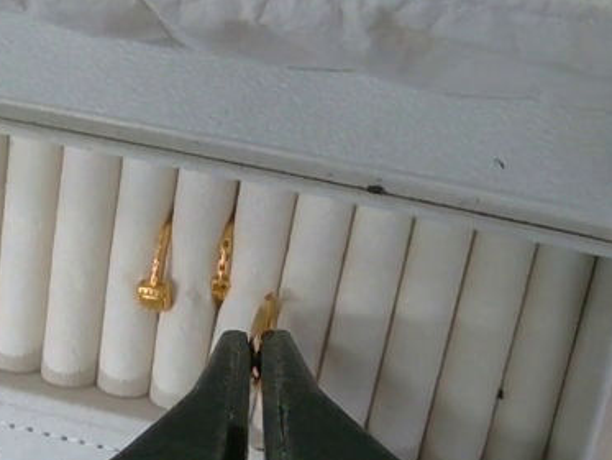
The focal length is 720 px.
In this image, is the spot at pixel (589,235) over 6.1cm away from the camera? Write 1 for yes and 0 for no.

1

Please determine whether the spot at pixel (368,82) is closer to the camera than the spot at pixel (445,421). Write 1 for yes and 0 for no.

1

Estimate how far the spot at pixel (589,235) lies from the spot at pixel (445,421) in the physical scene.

5cm

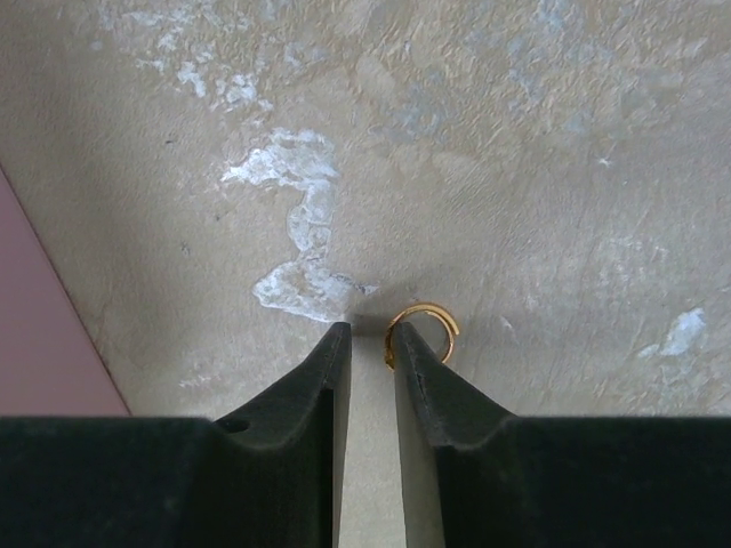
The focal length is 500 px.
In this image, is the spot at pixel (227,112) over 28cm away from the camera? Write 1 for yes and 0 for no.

0

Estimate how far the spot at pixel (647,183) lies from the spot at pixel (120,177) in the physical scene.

15cm

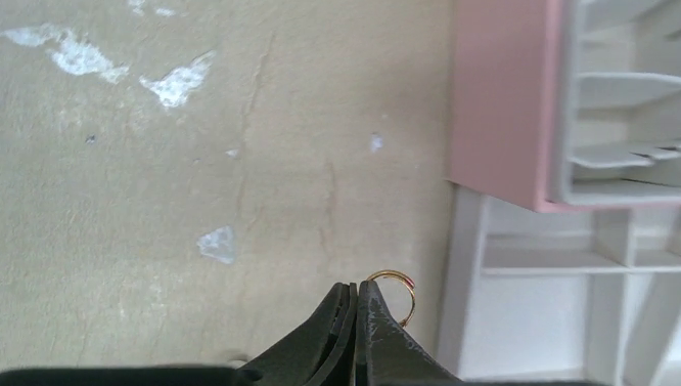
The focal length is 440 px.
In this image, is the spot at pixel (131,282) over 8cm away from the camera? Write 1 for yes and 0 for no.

1

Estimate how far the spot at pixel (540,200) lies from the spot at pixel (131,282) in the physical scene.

17cm

